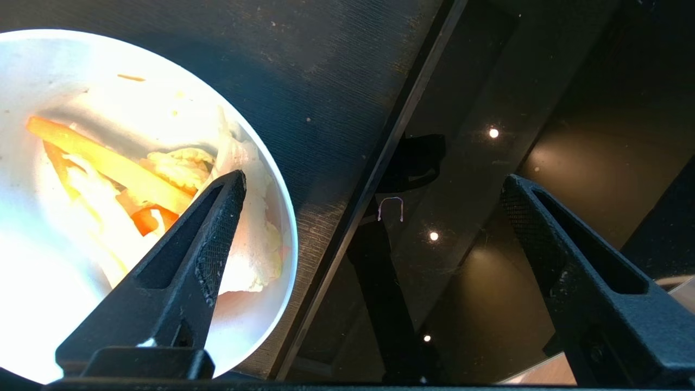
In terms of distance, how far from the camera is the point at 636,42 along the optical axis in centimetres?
15.6

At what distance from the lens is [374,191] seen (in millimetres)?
163

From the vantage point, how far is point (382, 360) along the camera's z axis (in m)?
0.20

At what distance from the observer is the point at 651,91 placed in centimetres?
16.3

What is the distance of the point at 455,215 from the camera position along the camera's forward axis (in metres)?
0.17

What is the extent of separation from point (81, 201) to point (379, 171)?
117 mm

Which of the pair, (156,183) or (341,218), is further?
(341,218)

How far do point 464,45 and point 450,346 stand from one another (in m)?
0.16

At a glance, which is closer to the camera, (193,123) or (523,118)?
(193,123)

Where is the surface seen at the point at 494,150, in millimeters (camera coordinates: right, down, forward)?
(69, -22, 166)

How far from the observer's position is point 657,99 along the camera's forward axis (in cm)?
16.5

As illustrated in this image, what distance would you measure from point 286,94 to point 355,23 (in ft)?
0.13

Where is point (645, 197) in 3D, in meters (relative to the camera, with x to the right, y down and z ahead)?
(0.154, 0.000, 0.180)

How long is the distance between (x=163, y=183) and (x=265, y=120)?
0.05 m

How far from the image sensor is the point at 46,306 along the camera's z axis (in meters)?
0.12

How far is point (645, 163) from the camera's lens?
174 millimetres

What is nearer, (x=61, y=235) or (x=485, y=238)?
(x=61, y=235)

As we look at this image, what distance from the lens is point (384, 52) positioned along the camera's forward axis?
0.14 m

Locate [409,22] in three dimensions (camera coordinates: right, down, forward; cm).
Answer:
(2.3, -6.8, 13.6)

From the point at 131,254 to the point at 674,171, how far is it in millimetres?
255
